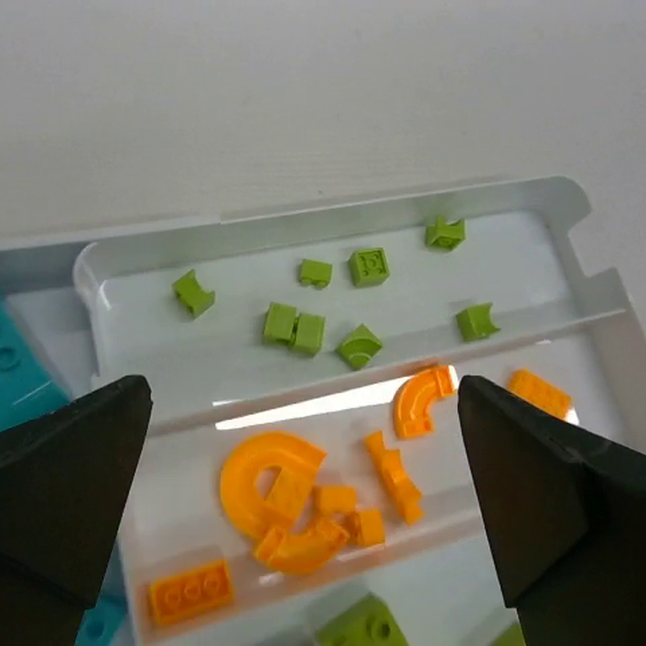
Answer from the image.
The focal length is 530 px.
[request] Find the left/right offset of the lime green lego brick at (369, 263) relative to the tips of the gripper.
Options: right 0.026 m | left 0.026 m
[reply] right 0.026 m
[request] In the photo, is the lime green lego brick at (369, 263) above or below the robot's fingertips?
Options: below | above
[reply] above
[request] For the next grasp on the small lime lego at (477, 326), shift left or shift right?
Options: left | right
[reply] right
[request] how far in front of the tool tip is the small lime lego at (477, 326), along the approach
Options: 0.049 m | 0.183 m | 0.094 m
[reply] 0.094 m
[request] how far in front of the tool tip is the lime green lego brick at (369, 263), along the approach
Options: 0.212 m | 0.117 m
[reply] 0.117 m
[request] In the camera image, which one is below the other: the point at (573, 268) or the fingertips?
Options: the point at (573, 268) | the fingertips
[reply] the fingertips
